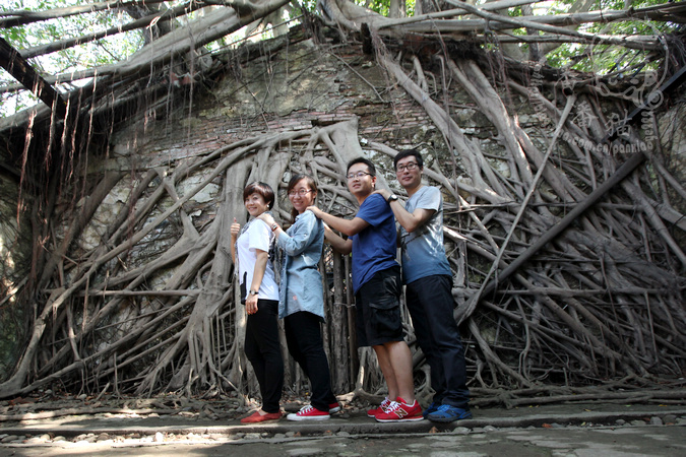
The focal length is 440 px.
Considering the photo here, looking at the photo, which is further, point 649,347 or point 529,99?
point 529,99

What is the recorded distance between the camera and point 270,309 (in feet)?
8.89

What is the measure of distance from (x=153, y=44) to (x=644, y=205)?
5.33m

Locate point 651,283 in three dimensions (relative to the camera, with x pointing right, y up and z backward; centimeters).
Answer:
(250, -45, -357)

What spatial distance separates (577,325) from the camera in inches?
138

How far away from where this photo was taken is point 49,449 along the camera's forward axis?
2.05 m

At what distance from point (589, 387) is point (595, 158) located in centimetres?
240

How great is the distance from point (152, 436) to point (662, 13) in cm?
553

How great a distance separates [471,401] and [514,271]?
137 cm

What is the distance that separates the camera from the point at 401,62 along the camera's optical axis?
5.40 meters

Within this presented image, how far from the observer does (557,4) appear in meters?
8.62

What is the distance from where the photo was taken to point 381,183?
4375mm

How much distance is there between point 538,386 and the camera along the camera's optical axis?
3109 mm

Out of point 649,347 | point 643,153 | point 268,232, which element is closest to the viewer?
point 268,232

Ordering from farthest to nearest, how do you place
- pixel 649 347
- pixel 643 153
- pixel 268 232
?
pixel 643 153, pixel 649 347, pixel 268 232

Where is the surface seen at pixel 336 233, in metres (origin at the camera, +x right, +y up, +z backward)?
(-0.05, -0.04, -3.45)

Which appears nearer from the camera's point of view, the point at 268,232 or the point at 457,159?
the point at 268,232

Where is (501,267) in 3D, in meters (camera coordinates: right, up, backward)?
(1.38, -0.34, -3.83)

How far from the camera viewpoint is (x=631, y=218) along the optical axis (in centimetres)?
392

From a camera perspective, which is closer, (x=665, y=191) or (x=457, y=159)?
(x=665, y=191)

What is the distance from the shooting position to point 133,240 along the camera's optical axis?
4621mm

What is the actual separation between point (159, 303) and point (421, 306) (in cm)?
289

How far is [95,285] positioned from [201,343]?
1483 mm
